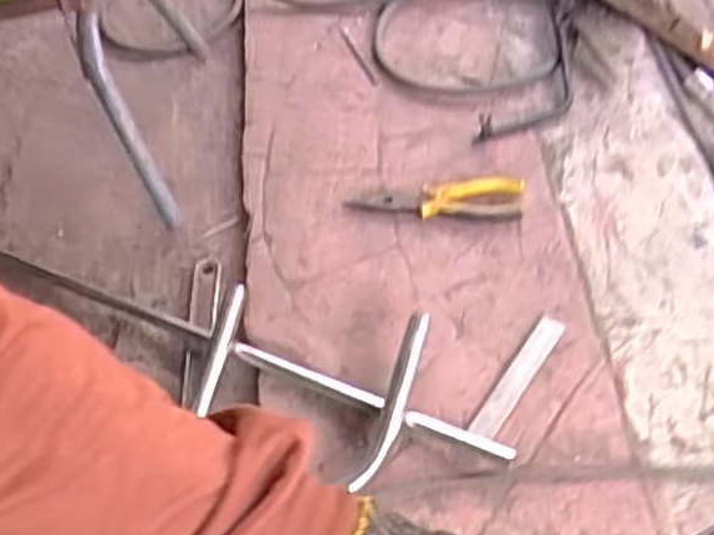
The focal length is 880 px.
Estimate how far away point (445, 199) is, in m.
0.946
